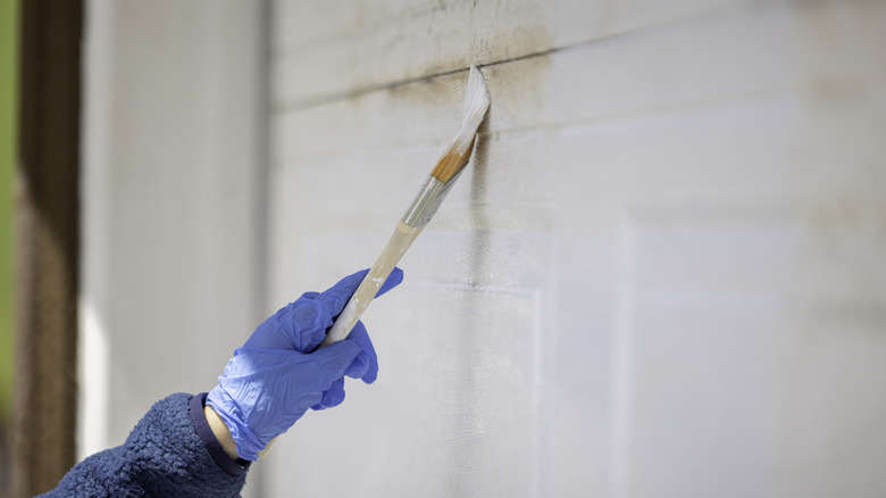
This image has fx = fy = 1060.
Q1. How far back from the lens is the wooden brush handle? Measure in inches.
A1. 27.1 inches

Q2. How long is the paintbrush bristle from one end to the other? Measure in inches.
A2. 3.0 inches

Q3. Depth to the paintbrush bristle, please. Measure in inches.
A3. 28.0 inches

